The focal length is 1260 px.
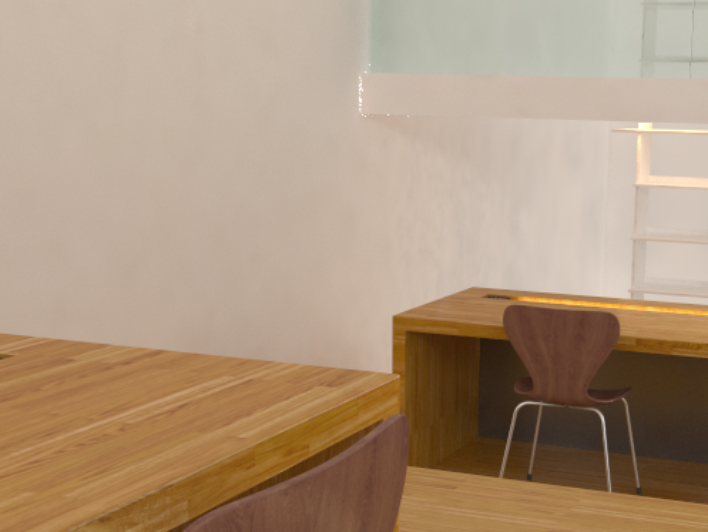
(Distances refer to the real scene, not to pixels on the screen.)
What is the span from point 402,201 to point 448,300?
10.4 feet

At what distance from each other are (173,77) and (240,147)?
0.61m

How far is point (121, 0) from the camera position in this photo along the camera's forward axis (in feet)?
17.3

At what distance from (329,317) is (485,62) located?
163 cm

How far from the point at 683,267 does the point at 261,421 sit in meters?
10.9

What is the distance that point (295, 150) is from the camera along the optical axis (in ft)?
21.6

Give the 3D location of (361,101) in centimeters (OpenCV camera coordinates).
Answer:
(5, -91, 721)

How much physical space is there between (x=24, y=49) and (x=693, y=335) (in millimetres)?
2591

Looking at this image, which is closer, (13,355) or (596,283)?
(13,355)

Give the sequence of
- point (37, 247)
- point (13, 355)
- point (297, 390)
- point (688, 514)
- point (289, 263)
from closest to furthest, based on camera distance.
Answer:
1. point (297, 390)
2. point (13, 355)
3. point (688, 514)
4. point (37, 247)
5. point (289, 263)

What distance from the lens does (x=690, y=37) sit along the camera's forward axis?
646 cm

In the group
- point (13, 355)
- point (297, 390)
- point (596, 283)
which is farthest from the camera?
point (596, 283)

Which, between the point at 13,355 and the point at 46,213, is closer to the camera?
the point at 13,355

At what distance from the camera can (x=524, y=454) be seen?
480cm

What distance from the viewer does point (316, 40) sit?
6727 millimetres

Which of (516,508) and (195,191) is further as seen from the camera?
(195,191)

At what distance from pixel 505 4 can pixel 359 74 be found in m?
0.90

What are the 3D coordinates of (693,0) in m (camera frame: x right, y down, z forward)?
(1.73, -1.35, 6.43)

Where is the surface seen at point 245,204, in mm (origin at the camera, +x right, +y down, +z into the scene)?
(-509, -287, 6183)

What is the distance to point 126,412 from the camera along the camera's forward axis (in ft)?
4.83

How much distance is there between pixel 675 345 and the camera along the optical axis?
3.92 metres

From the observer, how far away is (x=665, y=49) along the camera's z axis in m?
6.52

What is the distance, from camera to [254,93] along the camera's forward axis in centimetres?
620
